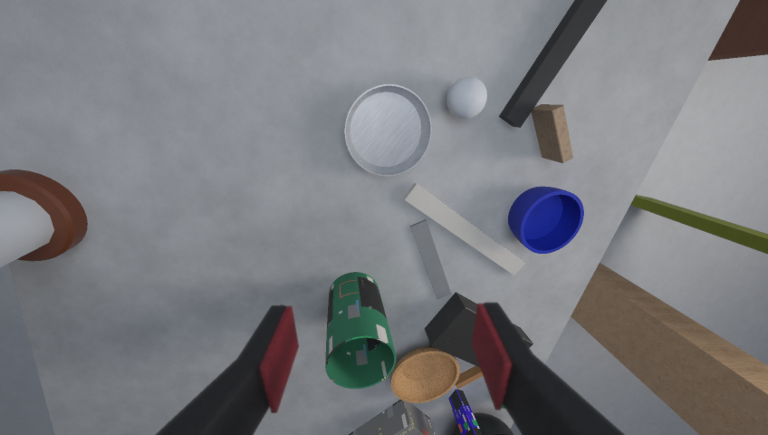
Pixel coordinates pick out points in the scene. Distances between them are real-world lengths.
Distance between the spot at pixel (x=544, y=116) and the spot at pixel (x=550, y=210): 12.7 cm
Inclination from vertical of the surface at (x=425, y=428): 1 deg
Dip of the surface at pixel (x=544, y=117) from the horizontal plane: 90 deg
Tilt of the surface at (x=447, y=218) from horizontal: 0 deg
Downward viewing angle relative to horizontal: 66 deg
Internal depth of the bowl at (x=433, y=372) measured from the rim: 2.1 cm
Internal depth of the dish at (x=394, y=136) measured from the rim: 1.7 cm
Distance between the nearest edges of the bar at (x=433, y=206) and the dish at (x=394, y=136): 2.4 cm
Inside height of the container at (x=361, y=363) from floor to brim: 11.0 cm
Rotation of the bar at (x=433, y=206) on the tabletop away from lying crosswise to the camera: 37 deg
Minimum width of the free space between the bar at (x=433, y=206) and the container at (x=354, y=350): 11.0 cm
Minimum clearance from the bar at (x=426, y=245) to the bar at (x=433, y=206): 0.6 cm
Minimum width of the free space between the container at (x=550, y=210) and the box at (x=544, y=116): 3.3 cm
